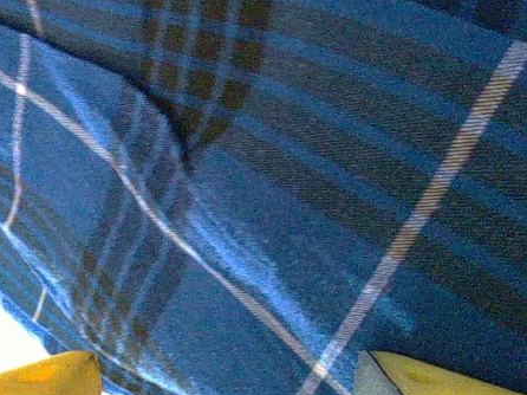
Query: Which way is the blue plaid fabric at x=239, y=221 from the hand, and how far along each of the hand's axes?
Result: right 0.002 meters, up 0.015 meters, forward 0.037 meters
